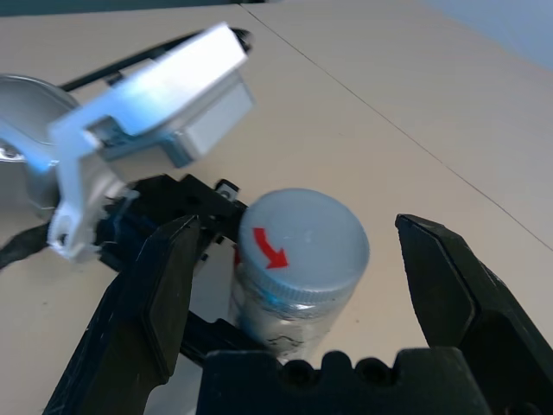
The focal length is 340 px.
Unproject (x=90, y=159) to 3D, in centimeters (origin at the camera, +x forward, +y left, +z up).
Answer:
(12.7, 6.7, 1.8)

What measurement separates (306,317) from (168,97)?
0.095 metres

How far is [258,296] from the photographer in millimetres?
133

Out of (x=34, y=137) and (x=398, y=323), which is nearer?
(x=34, y=137)

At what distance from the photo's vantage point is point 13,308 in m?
0.248

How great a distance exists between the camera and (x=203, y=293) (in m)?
0.284

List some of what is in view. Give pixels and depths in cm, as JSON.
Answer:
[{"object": "cap", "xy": [302, 238], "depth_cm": 13.4}]

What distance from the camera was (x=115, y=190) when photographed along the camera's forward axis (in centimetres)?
15.4

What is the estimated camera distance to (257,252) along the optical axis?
12.9 centimetres

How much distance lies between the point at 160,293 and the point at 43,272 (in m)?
0.241

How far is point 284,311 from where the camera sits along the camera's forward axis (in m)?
0.132

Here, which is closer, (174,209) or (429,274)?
(429,274)

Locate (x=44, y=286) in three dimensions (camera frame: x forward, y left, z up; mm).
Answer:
(263, 175, -62)

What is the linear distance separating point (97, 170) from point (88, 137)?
0.027 meters

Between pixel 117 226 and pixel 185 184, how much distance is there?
37mm

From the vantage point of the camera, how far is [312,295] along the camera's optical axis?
0.404 feet

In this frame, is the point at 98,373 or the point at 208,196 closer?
the point at 98,373

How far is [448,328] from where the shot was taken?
0.089 meters
